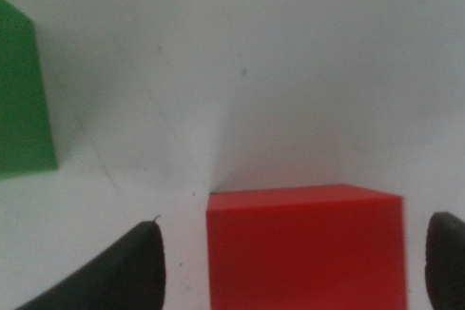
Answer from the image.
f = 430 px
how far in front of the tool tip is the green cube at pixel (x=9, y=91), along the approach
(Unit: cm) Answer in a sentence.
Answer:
Only counting the approach direction, the green cube at pixel (x=9, y=91) is forward of the fingertip plane by 2 centimetres.
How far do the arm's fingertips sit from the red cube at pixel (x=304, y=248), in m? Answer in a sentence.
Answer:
The straight-line distance between the gripper tips and the red cube at pixel (x=304, y=248) is 0.01 metres.
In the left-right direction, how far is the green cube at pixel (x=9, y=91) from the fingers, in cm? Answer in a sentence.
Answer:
Seen from the wrist camera, the green cube at pixel (x=9, y=91) is offset from the fingertips by 8 centimetres left.
